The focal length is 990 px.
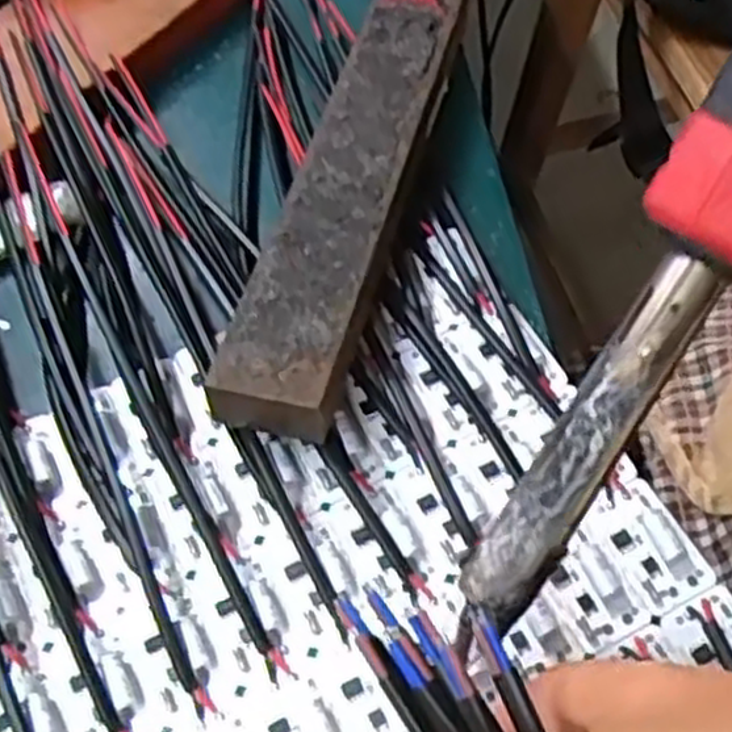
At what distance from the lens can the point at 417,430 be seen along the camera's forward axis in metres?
0.283

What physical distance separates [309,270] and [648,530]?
0.387 feet

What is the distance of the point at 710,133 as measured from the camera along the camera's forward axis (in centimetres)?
18.8

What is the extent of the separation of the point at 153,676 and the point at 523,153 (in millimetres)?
819

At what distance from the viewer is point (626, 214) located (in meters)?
1.085

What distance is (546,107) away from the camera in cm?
95.8

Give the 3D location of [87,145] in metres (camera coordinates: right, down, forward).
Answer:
(-0.093, -0.074, 0.341)

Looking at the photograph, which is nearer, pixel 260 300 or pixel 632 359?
pixel 632 359

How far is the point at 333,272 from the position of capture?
28.3 centimetres

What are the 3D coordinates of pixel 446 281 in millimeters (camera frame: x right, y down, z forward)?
(25, -26, 311)

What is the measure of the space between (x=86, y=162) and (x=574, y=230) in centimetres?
79.4

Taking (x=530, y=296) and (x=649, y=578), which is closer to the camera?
(x=649, y=578)

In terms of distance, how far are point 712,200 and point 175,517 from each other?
0.547 ft

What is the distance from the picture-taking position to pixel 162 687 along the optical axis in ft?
0.828

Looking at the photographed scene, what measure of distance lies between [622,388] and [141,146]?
0.679 feet

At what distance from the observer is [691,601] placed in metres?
0.247

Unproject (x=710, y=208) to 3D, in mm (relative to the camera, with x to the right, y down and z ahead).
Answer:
(66, -30, 186)

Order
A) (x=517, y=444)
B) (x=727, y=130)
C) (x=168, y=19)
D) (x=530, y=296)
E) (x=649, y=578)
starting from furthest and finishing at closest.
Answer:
(x=168, y=19)
(x=530, y=296)
(x=517, y=444)
(x=649, y=578)
(x=727, y=130)

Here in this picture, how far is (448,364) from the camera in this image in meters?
0.290

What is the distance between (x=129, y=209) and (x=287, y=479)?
11.3 cm

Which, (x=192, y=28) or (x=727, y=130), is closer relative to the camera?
(x=727, y=130)

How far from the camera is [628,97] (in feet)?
2.194

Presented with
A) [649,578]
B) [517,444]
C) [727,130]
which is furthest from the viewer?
[517,444]
